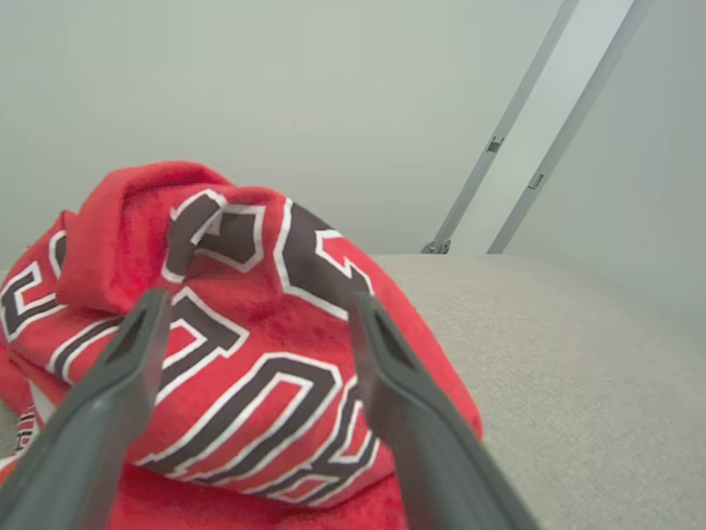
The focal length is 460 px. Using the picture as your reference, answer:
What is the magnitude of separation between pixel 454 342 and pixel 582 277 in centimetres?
48.8

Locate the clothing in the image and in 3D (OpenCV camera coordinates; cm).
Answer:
[231, 397], at (-3.4, 3.7, 12.2)

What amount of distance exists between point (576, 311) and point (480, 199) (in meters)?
0.642

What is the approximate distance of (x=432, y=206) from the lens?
1.166 m

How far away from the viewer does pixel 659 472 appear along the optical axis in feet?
1.129

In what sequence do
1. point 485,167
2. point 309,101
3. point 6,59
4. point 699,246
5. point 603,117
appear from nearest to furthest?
point 6,59
point 309,101
point 699,246
point 603,117
point 485,167

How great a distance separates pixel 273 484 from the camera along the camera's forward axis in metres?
0.131

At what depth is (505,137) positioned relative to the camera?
1.161 meters

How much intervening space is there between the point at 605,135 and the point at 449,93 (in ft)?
1.078

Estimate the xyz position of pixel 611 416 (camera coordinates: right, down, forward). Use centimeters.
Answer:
(20.2, 12.0, 39.2)

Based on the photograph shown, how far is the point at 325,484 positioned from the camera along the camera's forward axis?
139 millimetres

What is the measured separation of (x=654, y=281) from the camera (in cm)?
93.6

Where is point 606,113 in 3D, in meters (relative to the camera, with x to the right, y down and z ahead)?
(0.497, -0.301, 1.009)

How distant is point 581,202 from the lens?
104.7cm

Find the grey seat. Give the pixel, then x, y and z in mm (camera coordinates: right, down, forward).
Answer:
(601, 397), at (205, 111, 415)

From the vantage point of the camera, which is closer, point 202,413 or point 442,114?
point 202,413

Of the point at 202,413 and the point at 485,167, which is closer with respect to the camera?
the point at 202,413

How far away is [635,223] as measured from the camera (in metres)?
0.964

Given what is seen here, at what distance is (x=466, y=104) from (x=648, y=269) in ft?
1.537
